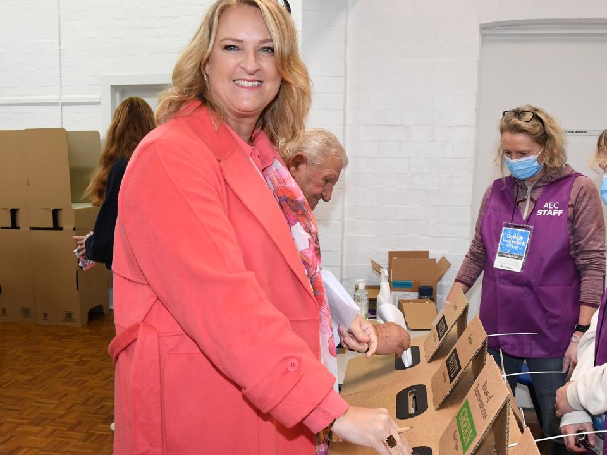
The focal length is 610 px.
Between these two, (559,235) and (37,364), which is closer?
(559,235)

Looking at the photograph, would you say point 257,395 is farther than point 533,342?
No

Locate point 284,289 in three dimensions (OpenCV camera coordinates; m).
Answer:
(-0.03, 0.10, 0.99)

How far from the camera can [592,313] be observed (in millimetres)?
2218

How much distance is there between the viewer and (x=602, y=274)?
221 cm

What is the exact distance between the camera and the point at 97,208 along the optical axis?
5485 mm

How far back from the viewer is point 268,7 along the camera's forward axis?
1.06 metres

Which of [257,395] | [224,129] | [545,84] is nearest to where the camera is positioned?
[257,395]

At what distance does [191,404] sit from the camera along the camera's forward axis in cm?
95

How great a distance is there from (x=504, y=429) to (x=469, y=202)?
311cm

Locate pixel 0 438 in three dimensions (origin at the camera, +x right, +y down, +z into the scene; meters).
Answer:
(-1.61, 1.12, 3.19)

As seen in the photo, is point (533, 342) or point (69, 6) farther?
point (69, 6)

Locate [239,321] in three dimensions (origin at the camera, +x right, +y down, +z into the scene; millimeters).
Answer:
(-91, 134, 855)

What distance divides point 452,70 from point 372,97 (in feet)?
1.71

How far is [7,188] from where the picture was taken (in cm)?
518

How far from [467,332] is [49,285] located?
15.0 feet

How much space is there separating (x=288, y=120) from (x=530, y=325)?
1470 millimetres

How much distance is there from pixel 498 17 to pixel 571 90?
655mm

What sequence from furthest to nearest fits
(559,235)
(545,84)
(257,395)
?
(545,84), (559,235), (257,395)

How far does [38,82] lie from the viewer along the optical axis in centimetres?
568

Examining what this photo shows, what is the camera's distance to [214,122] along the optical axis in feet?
3.37

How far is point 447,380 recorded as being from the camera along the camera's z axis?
1.49 metres

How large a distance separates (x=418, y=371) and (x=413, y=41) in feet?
8.74
